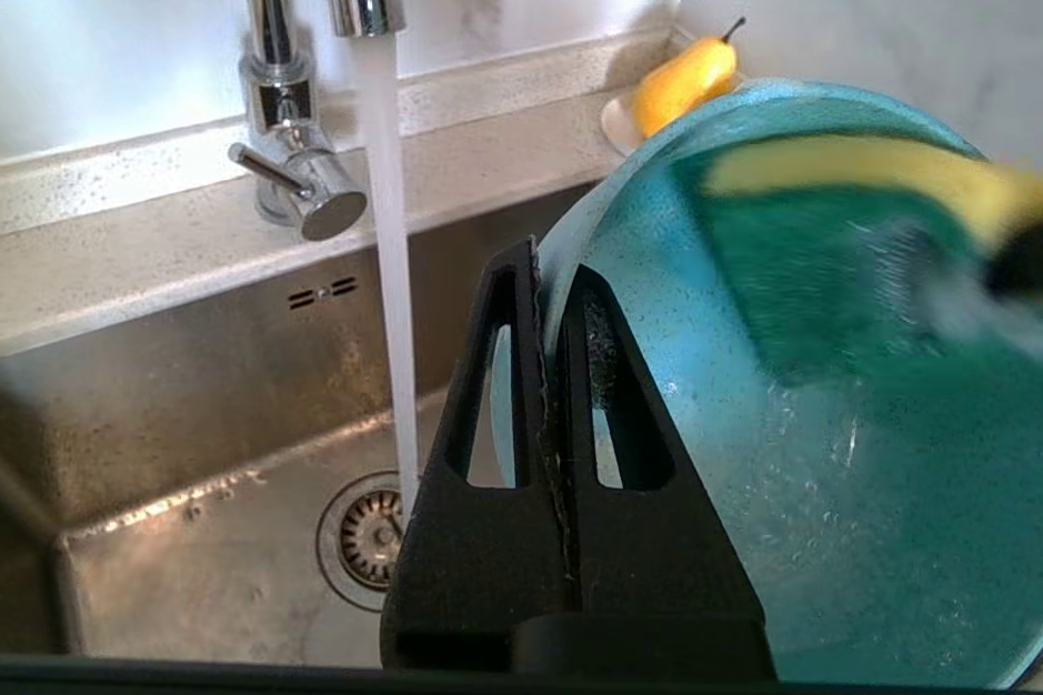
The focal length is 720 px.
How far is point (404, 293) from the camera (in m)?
0.294
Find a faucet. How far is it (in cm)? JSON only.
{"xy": [310, 193], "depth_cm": 42.0}
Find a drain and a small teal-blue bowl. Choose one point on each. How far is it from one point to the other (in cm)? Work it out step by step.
Drain: at (359, 526), depth: about 56.2 cm
Small teal-blue bowl: at (906, 504), depth: about 15.0 cm
Gap across the image: about 21.9 cm
Depth gap = 56.2 - 15.0 = 41.2 cm
Distance = sqrt(gap across the image^2 + depth gap^2) = sqrt(21.9^2 + 41.2^2) = 46.7 cm
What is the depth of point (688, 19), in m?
0.631
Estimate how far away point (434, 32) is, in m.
0.526
